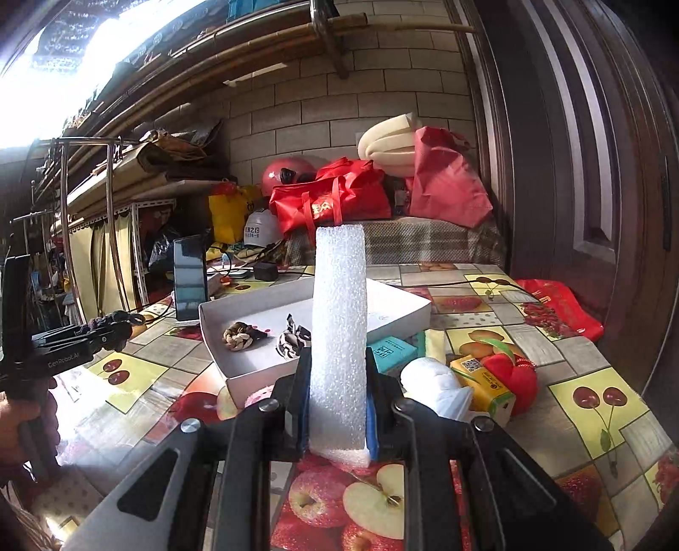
how far apart point [270, 230] and point [378, 333]
(in mm) Tell me briefly. -> Just about 817 millimetres.
Compute the depth of point [214, 224] in camera coordinates. (in mm) Answer in a sentence. -> Point [214, 224] sits about 1032 millimetres away.
Which is the far one, point [508, 207] or point [248, 141]? Tell me briefly. -> Point [248, 141], I'd say.
So how far away from us is point [270, 230] in this picture? (in mm) Answer in a sentence. -> Its depth is about 1010 millimetres.
